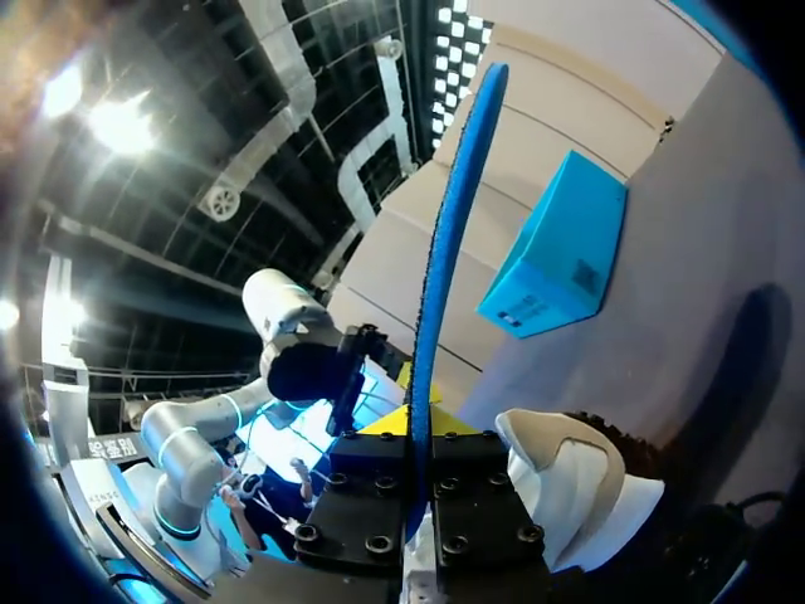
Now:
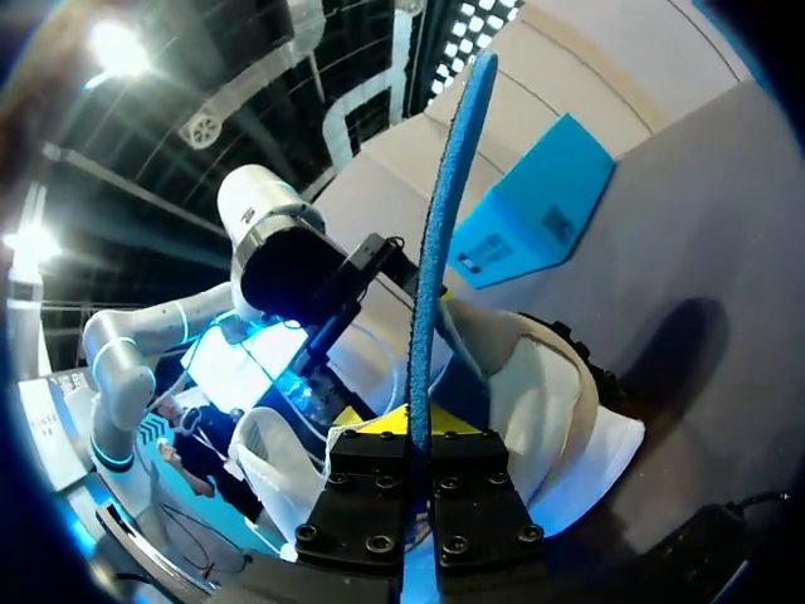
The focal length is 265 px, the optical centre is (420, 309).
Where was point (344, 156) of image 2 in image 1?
[364, 211]
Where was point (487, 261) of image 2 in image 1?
[526, 316]
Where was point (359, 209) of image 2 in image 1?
[390, 266]
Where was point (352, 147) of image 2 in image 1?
[371, 201]
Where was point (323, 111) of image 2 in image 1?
[335, 170]
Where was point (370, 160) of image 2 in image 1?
[393, 217]
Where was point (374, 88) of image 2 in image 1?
[378, 139]
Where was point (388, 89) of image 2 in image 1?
[391, 138]
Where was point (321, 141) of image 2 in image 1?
[339, 200]
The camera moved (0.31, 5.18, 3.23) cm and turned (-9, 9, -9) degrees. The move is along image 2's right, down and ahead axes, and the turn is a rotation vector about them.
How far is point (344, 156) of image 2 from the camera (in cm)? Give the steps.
Same point in image 1: (364, 211)
Lens distortion: too large to triangulate
Depth by eye ≈ 512.6 cm
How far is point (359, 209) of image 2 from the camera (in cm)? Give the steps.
Same point in image 1: (390, 266)
Lens distortion: small
Without the rotation = (390, 266) rotated by (9, -9, 9) degrees = (356, 212)
Parallax in x = 356 − 359 = -3 px, too small to triangulate
Depth by eye ≈ 179.7 cm
